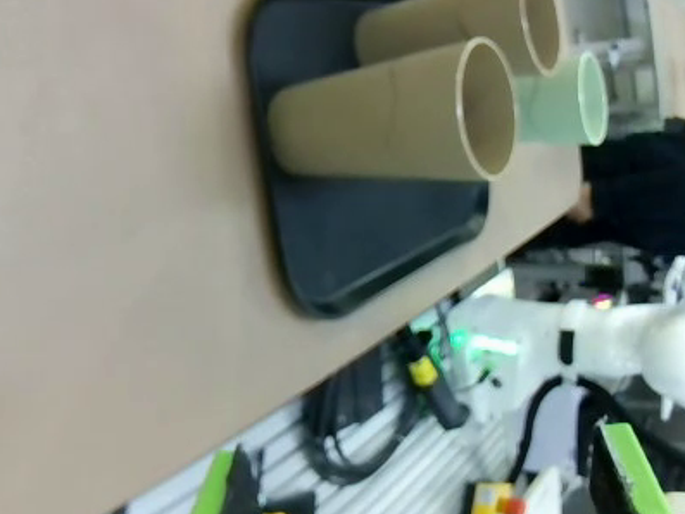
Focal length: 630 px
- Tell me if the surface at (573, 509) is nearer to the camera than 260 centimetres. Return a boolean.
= False
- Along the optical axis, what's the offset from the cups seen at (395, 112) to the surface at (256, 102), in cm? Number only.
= 5.8
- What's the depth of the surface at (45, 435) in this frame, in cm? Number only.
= 31.0
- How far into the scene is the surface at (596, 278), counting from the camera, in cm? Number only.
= 231.8
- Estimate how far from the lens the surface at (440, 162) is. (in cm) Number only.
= 36.5
